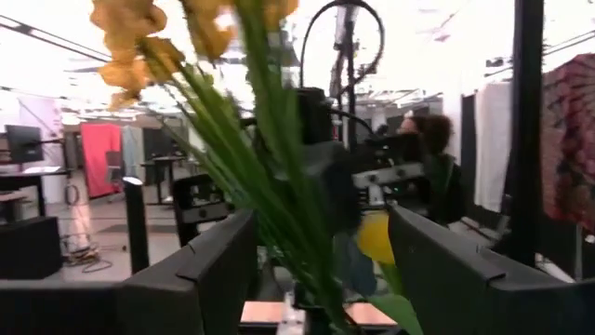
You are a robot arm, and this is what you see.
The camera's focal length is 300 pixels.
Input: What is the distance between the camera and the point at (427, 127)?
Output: 206.9 cm
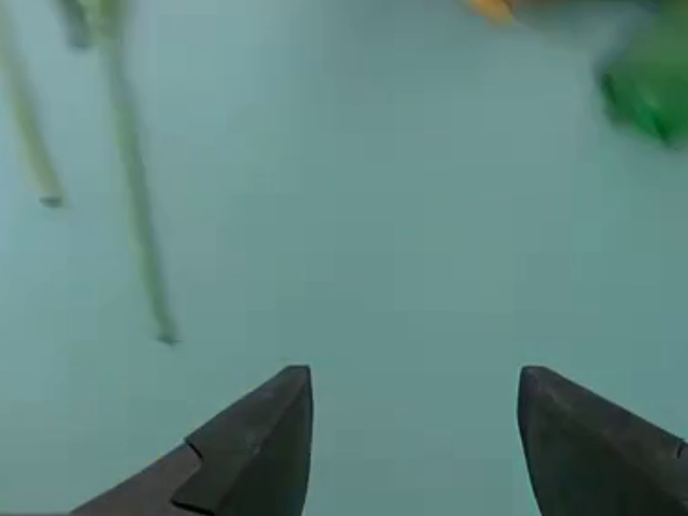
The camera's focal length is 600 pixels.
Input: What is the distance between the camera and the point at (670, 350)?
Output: 24.7 cm
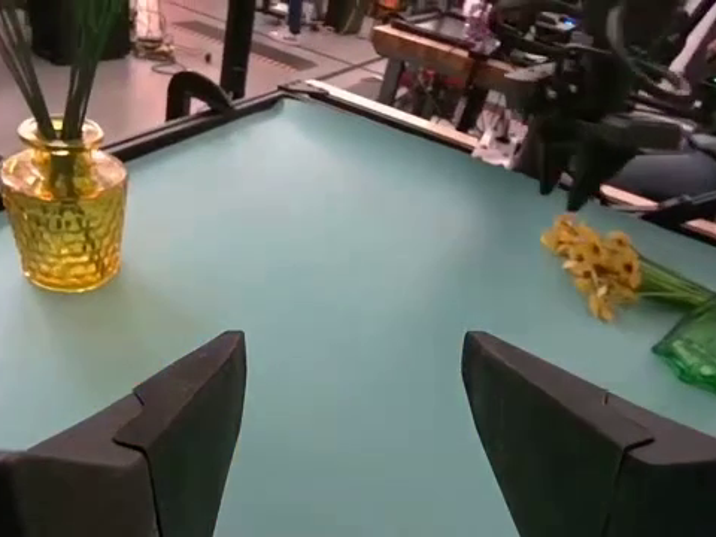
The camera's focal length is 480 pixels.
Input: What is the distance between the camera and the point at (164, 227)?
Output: 38.9 cm
